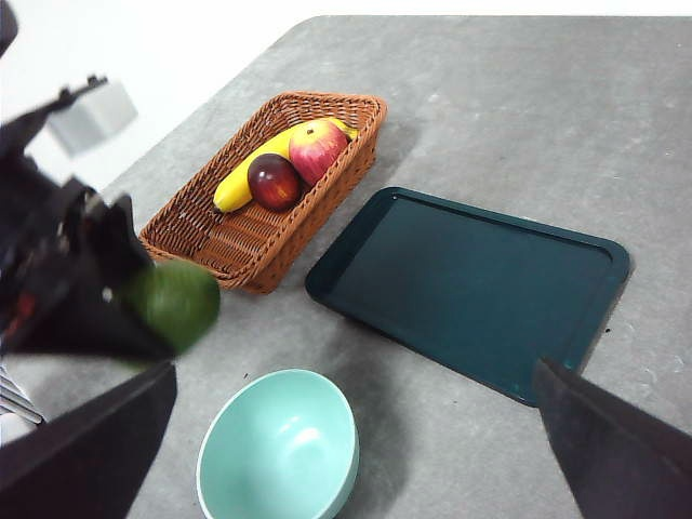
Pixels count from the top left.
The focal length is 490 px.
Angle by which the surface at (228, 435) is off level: 73°
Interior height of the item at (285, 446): 5.4 cm
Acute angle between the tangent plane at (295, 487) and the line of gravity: 80°
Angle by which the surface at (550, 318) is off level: 1°
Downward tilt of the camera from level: 45°
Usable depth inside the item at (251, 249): 5.3 cm
